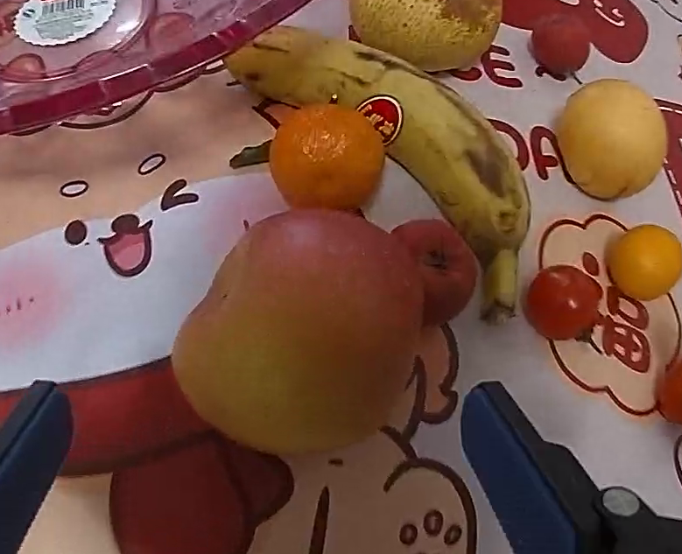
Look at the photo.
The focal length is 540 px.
Ranking the spot at 118,159 and the spot at 680,76 by depth, the farther comes out as the spot at 680,76.
The vector from the spot at 118,159 to the spot at 680,76 has a length of 35.4 centimeters.
When the spot at 570,240 and the spot at 454,426 are compared by camera distance, the farther is the spot at 570,240.
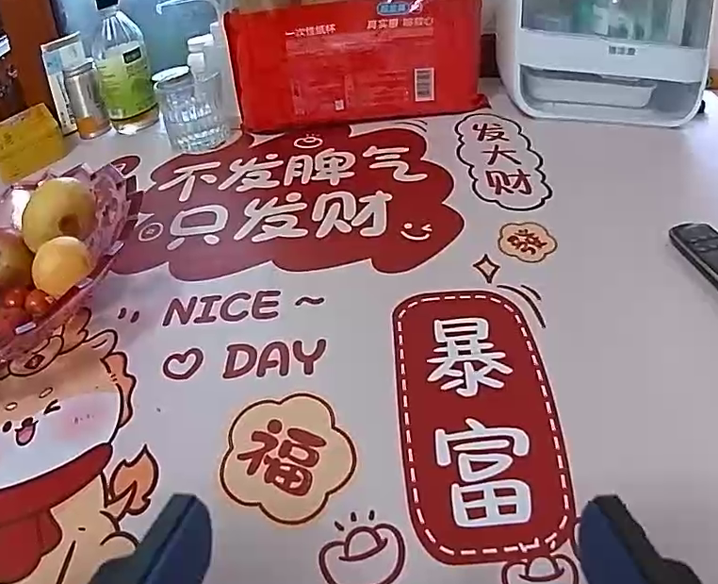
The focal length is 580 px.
Ranking the spot at 646,238 and the spot at 155,359 by depth, the farther comes out as the spot at 646,238.
The vector from the spot at 626,425 to the spot at 155,359 has a length of 31.9 centimeters.
When the spot at 394,356 and the spot at 541,201 are compared by camera distance, the farther is the spot at 541,201.
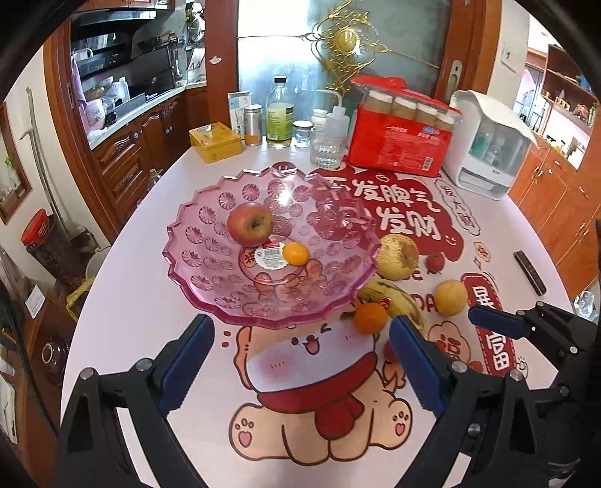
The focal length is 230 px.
Ranking the spot at 202,270 and the spot at 250,66 by depth, the farther comes out as the spot at 250,66.
The vector from the spot at 110,279 to the spot at 472,268 has a length of 64.3 centimeters.
When the spot at 472,268 and the spot at 439,220 are compared by camera distance, the farther is the spot at 439,220.
